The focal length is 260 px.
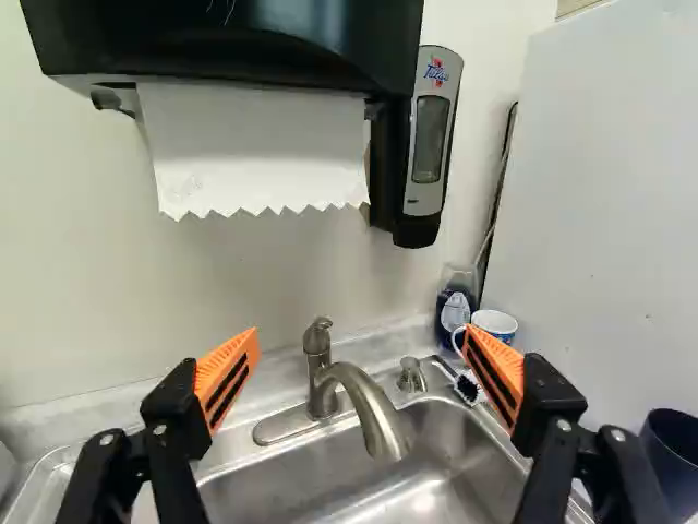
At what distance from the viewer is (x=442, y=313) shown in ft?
2.036

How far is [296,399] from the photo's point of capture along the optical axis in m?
0.554

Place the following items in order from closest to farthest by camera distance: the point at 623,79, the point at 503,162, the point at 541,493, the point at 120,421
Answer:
the point at 541,493 < the point at 623,79 < the point at 120,421 < the point at 503,162

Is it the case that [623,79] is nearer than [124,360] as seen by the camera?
Yes

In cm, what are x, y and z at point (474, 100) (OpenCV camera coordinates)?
(22.7, -33.6, 50.7)

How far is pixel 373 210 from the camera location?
50.4 cm

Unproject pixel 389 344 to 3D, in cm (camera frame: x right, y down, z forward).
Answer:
(7.5, 17.6, 63.5)

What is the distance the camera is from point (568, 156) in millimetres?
421

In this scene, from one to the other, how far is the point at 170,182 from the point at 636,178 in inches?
22.08

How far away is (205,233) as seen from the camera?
0.427 meters

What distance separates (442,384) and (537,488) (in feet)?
1.797

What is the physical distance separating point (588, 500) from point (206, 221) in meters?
0.724

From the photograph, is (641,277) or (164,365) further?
(164,365)

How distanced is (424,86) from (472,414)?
0.583m

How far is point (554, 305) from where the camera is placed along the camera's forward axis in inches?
18.68

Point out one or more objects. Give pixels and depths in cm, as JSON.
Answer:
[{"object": "brush", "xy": [467, 388], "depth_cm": 52.8}, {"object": "soap dispenser", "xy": [429, 142], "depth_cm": 40.9}, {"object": "faucet", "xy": [371, 409], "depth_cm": 29.6}, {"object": "paper towel dispenser", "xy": [240, 38], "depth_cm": 18.9}, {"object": "soap bottle", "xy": [454, 309], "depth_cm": 59.9}]

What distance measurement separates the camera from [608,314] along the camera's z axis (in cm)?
39.8

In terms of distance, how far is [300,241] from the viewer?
491 millimetres
